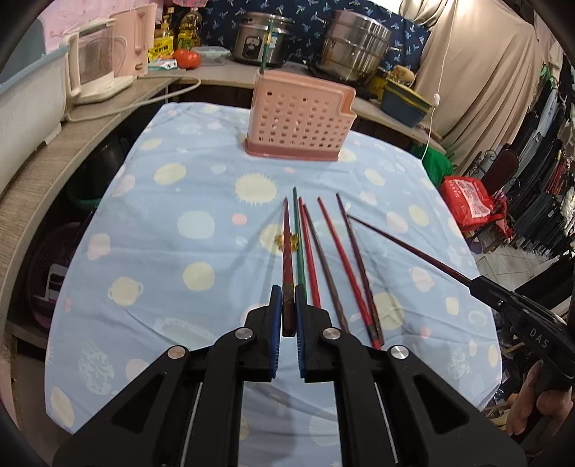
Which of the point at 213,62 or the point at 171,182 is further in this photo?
the point at 213,62

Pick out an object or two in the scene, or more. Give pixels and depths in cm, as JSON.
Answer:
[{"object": "pink holder", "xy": [298, 119], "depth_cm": 33.0}]

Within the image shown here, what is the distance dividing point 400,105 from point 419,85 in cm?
45.0

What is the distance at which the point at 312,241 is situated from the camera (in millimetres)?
286

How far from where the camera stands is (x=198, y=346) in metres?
0.177

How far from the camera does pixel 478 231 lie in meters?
1.002

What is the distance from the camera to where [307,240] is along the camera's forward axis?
283 mm

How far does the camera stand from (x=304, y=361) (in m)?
0.063

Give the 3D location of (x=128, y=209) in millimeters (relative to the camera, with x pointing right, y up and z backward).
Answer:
(-219, 33, -245)

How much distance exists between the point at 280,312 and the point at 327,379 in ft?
0.122

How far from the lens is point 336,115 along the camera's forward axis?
33.7 centimetres

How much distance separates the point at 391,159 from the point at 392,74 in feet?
2.307

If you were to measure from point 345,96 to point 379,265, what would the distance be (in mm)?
322

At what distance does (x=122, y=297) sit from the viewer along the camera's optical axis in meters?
0.180

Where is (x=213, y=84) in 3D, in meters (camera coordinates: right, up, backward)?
(-0.231, 0.463, -0.546)

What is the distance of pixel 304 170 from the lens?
1.232 ft

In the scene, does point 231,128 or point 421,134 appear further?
point 421,134
